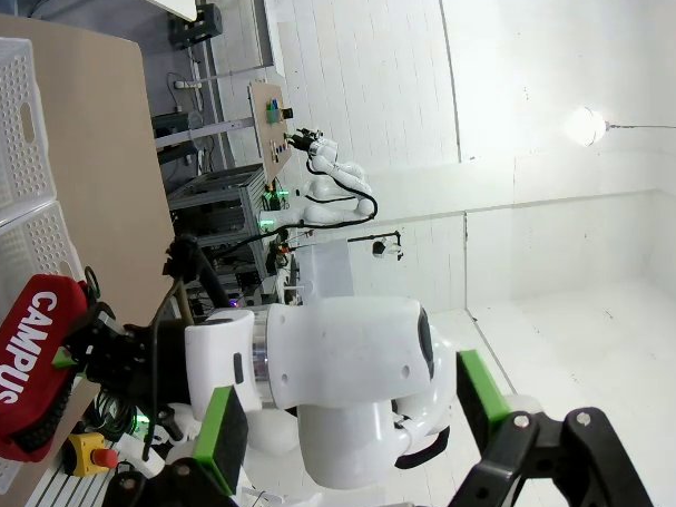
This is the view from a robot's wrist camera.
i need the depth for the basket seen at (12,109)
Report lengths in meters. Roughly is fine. 0.37
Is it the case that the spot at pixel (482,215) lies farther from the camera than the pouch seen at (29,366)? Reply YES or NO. YES
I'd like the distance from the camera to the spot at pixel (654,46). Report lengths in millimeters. 3433
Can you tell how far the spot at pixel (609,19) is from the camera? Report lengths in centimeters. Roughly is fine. 342
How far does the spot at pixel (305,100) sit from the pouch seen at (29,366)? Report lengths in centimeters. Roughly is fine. 414
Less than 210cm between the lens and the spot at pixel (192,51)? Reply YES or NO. NO
